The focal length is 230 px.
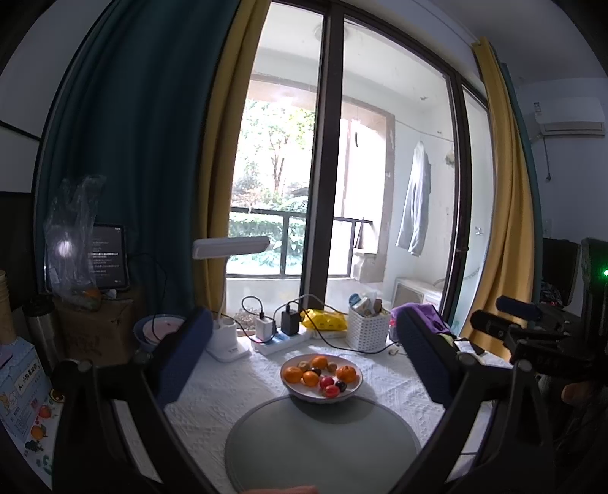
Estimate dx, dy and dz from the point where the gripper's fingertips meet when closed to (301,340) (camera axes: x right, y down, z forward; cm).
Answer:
(0.0, 23.6, 50.2)

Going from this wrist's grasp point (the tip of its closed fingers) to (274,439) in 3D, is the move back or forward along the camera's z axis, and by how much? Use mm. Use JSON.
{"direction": "forward", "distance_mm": 146}

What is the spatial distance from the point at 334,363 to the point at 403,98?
107.4 centimetres

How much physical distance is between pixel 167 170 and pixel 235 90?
24.7 centimetres

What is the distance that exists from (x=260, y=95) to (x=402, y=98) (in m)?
0.641

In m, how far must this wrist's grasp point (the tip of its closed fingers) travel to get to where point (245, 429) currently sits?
0.328

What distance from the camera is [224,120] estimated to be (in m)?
0.454

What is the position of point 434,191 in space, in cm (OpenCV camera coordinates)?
(66.7, -27.6, 102.1)

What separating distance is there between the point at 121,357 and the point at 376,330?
0.618 meters

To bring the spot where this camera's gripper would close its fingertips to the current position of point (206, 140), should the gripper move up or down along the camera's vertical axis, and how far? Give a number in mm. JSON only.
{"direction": "up", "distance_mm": 267}

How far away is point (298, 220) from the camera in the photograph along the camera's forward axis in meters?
0.789

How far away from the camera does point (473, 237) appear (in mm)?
1274

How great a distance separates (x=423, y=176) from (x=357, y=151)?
403mm

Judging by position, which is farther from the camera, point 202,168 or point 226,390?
point 202,168

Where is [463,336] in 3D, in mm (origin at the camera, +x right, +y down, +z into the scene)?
(872, 488, 973)

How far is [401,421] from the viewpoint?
313 mm

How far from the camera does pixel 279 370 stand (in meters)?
0.487

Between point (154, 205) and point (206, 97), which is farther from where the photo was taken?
point (154, 205)

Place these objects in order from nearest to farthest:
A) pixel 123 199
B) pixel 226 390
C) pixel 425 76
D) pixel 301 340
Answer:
1. pixel 226 390
2. pixel 123 199
3. pixel 301 340
4. pixel 425 76

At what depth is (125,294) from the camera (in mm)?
444

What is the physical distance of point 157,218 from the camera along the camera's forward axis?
0.505 metres

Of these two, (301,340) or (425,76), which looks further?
(425,76)

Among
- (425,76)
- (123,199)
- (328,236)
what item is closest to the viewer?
(123,199)

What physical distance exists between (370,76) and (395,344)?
3.277ft

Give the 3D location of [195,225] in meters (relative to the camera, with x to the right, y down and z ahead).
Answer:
(-0.246, -0.048, 0.498)

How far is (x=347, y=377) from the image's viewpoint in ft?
1.409

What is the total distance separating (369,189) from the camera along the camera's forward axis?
0.888 metres
